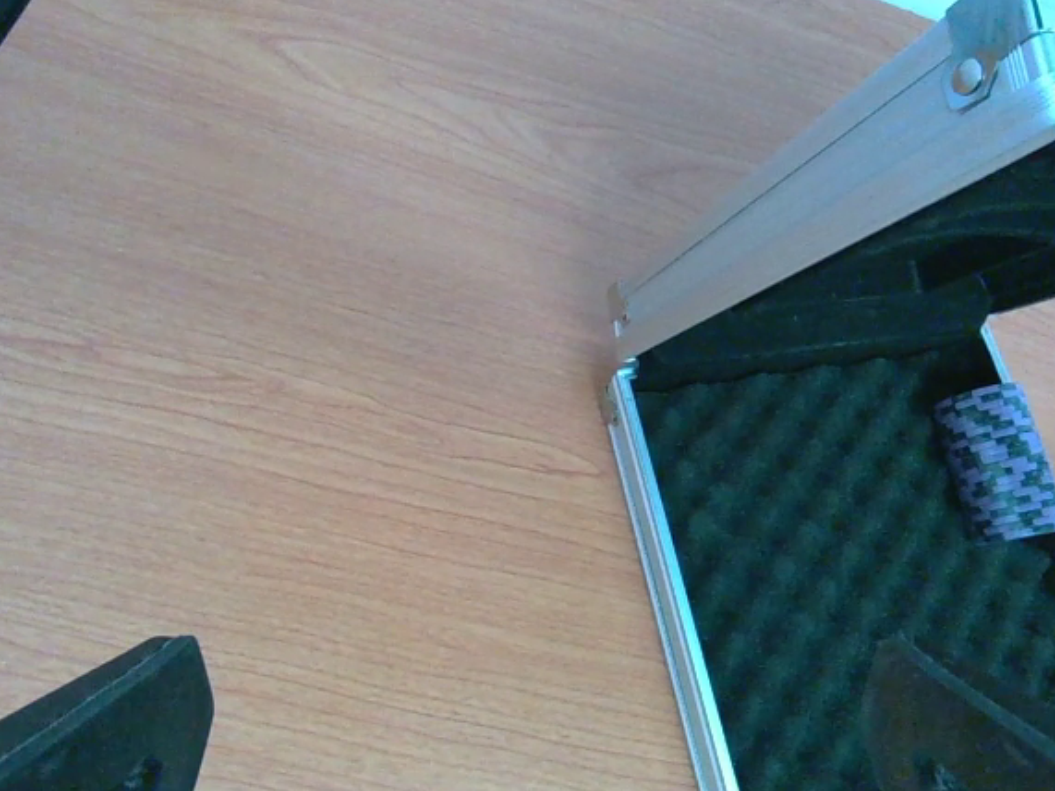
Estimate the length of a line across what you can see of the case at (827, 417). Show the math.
True size ≈ 19.5 cm
Opposite edges: (606, 417), (1031, 417)
Size in pixels = 1031 - 606 = 425 px
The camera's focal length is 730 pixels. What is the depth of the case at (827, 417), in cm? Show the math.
Distance = focal length * true size / size in pixels = 730 * 19.5 / 425 = 33.5 cm
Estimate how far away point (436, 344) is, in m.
0.33
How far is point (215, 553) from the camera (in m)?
0.28
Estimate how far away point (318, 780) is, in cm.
26.7
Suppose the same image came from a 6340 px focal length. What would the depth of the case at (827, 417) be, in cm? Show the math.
Distance = focal length * true size / size in pixels = 6340 * 19.5 / 425 = 290.9 cm
